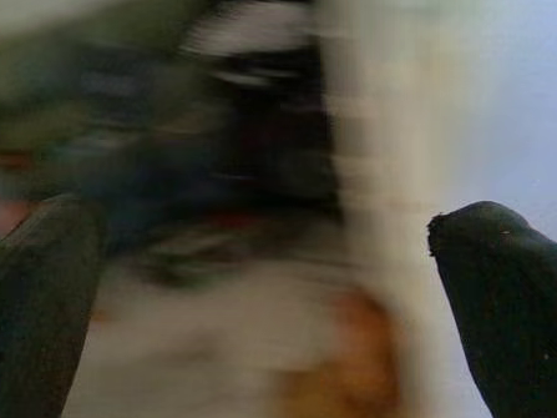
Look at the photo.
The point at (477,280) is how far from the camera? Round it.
I'd estimate 9cm.
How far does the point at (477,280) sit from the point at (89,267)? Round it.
Around 7cm, point to point.
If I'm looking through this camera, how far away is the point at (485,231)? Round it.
About 9cm.
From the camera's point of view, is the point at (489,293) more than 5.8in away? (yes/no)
No.
